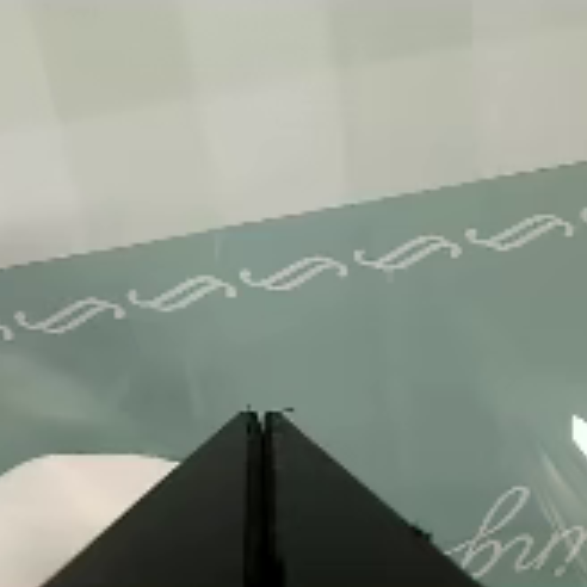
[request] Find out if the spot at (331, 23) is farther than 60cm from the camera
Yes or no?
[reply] no
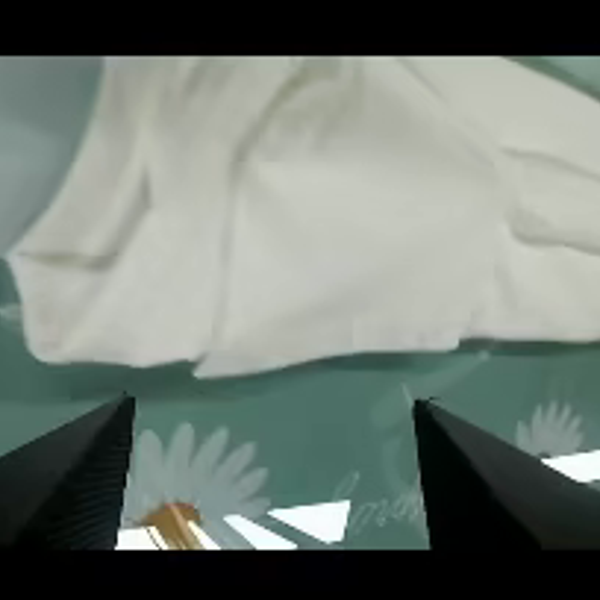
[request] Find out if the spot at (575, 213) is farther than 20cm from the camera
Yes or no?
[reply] yes
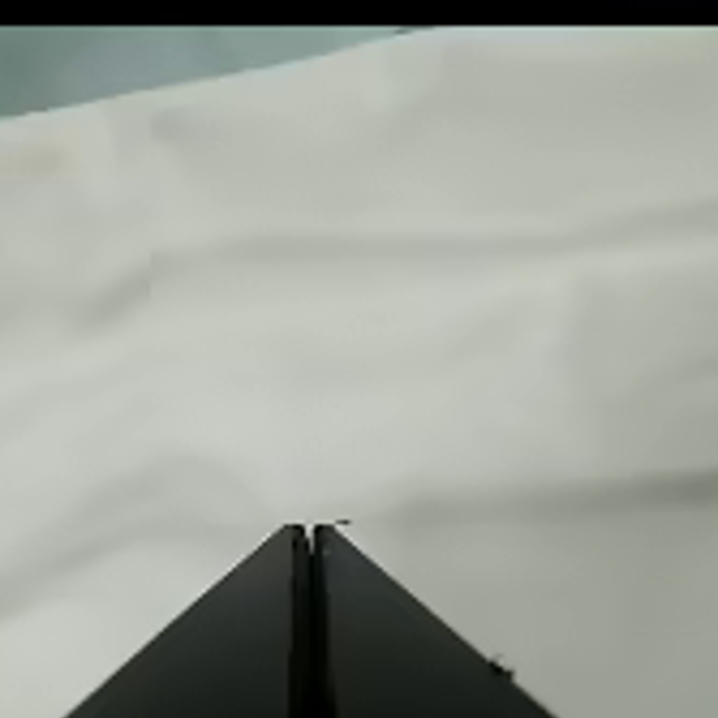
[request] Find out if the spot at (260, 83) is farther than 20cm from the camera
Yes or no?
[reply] yes
